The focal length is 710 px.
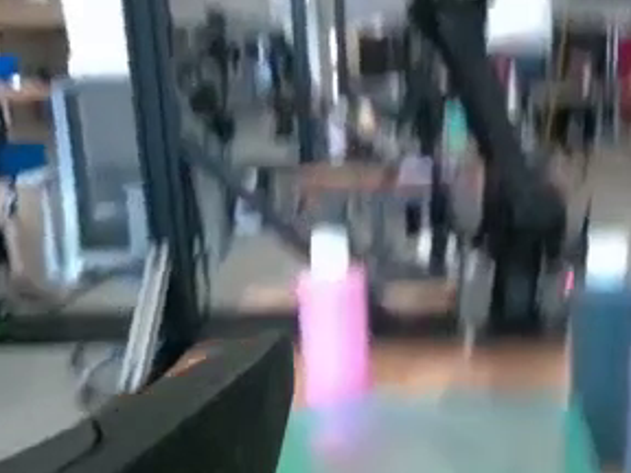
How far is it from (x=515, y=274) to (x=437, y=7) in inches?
12.10

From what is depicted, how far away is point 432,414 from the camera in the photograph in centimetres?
45.4

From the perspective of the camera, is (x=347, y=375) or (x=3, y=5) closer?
(x=347, y=375)

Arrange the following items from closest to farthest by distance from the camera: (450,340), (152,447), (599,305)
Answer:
(152,447) → (599,305) → (450,340)

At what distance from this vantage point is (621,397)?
45.9cm

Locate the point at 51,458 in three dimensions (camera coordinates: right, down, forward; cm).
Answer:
(-2.4, 2.1, 7.2)

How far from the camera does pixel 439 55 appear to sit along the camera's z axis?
2.567 feet

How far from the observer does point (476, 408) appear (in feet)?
1.46

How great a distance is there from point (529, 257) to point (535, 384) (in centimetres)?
15.4

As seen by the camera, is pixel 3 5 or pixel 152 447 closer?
pixel 152 447

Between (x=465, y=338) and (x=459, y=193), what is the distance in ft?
4.22

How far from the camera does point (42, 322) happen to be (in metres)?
0.85

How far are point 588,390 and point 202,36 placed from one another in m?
1.84

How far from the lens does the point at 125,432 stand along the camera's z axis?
7.6 cm

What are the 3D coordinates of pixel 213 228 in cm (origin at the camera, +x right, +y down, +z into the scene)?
(-10.4, -0.8, 81.0)

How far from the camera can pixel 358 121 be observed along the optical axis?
2.34m

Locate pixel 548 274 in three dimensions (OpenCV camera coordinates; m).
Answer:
(0.250, 0.041, 0.733)

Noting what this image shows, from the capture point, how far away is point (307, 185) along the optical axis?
2.07m

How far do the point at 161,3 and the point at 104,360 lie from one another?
364 mm

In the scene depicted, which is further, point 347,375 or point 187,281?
point 187,281

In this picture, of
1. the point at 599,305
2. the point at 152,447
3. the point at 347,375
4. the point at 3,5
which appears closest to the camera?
the point at 152,447

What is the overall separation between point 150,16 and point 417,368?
432 mm

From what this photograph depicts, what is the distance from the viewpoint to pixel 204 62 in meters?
2.06
